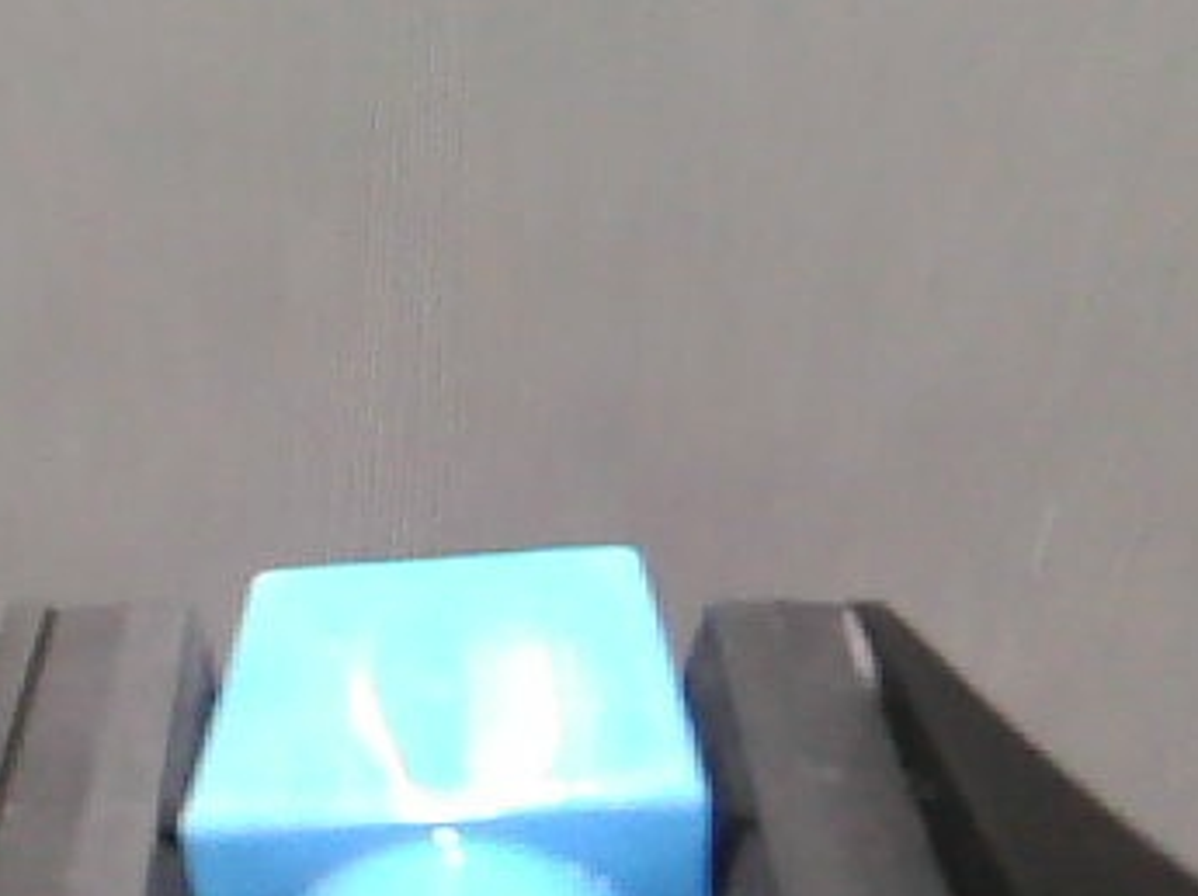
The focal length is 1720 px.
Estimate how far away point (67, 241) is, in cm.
45.4
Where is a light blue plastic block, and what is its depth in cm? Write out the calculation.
Location: (446, 828)
Endpoints: (185, 852), (706, 852)
Span in pixels = 706 − 185 = 521 px
Physical span ≈ 2.9 cm
Distance from the camera = focal length × physical span / span in pixels = 1720 × 2.9 / 521 = 9.6 cm
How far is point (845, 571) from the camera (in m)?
0.36
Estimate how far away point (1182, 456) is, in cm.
37.6
